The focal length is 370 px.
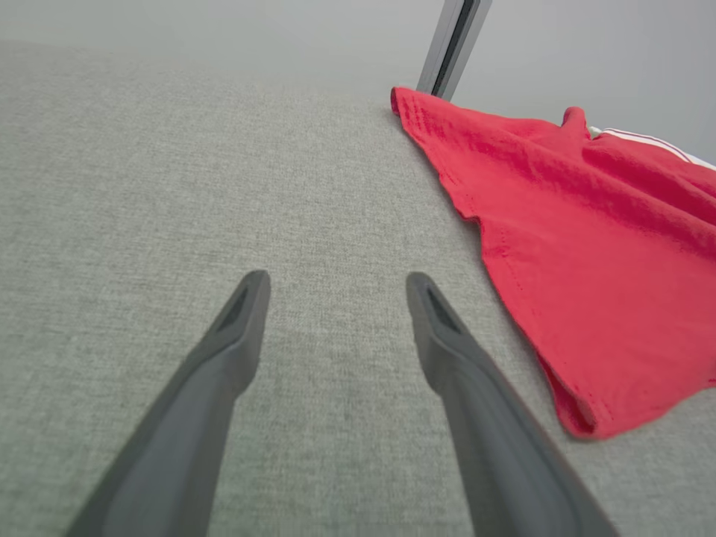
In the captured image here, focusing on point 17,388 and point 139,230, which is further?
point 139,230

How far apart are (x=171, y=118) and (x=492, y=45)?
1.888 feet

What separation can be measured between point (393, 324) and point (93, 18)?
671 millimetres

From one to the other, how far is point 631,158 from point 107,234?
0.34m

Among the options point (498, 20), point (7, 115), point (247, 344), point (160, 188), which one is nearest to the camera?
point (247, 344)

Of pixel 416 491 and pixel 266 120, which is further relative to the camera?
pixel 266 120

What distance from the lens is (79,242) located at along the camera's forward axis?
5.61 inches

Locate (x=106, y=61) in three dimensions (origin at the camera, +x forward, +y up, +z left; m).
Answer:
(0.282, 0.169, 0.205)

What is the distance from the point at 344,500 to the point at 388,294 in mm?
78

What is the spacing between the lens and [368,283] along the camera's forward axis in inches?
6.26

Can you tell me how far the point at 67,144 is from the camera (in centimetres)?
18.5

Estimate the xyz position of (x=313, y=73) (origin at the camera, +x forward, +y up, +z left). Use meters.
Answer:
(0.587, 0.321, 0.072)

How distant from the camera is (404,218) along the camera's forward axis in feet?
0.65

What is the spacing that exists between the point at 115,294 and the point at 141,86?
0.20m

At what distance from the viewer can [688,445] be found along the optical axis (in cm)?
14.1

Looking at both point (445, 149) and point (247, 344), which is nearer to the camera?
point (247, 344)

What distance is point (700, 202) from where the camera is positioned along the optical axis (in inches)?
9.64

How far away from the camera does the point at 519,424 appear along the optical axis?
0.06 metres

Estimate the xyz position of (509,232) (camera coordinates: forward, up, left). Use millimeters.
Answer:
(195, 19, -81)

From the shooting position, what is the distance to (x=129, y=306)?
12.9cm

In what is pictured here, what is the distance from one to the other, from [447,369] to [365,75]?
24.79 inches

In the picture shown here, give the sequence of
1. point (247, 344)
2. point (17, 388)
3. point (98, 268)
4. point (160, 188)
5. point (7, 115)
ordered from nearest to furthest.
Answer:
point (247, 344)
point (17, 388)
point (98, 268)
point (160, 188)
point (7, 115)

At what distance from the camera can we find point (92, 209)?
0.511 ft
